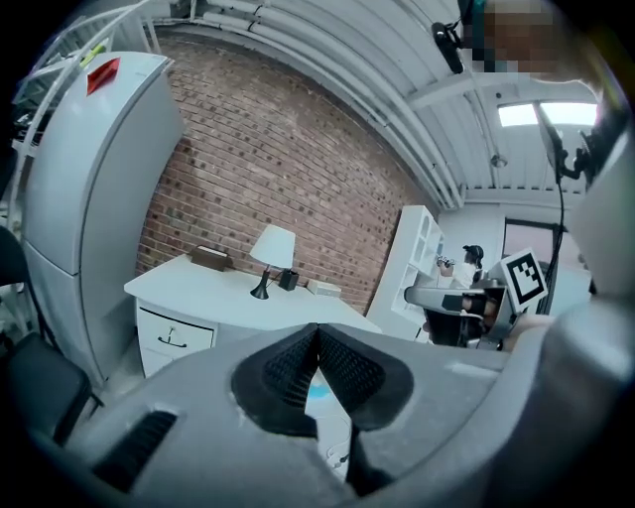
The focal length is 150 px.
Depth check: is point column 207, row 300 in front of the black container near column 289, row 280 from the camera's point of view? Yes
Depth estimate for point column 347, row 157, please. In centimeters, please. 121.0 cm
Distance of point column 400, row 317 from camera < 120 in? Yes
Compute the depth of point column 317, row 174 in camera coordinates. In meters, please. 1.116 m
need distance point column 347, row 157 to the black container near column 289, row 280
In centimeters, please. 117.2 cm
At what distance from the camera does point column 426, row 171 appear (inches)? 62.4 in
